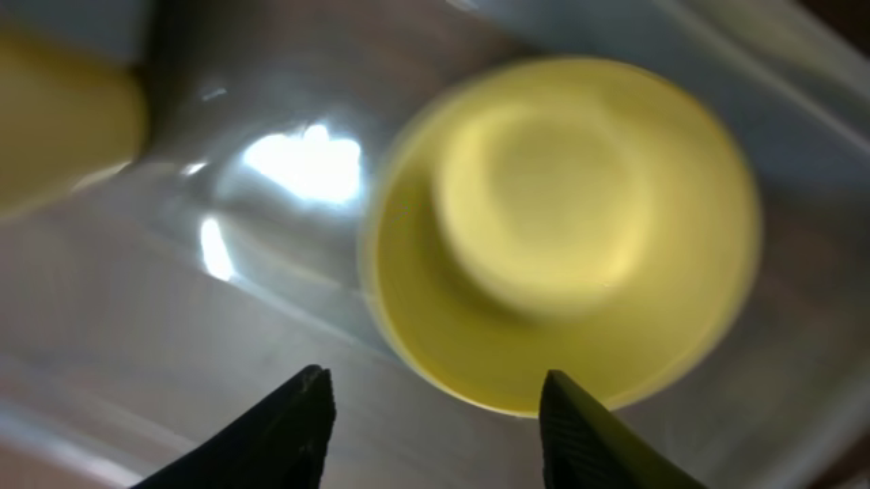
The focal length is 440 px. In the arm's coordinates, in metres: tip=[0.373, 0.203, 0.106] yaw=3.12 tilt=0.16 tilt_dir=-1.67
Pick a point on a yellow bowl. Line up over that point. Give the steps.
Yellow bowl: pixel (469, 328)
Where the gripper would land: (429, 274)
Offset right in the picture ≈ 0.016 m
Offset up in the picture ≈ -0.023 m
Picture right, in the arm's axes = (cos(yaw), sin(yaw)) = (cos(3.12), sin(3.12)) = (-1.000, 0.022)
Picture up, in the arm's axes = (-sin(yaw), cos(yaw)) = (-0.022, -1.000)
Move = offset right × picture right + offset up × picture up = 0.016 × (-1.000, 0.022) + (-0.023) × (-0.022, -1.000) = (-0.015, 0.023) m
New position = tip + move = (0.373, 0.203) + (-0.015, 0.023) = (0.358, 0.226) m
Distance to move = √((-0.015)² + 0.023²) = 0.027 m
Already lined up (within 0.02 m)? 0.027 ≥ 0.02, so no
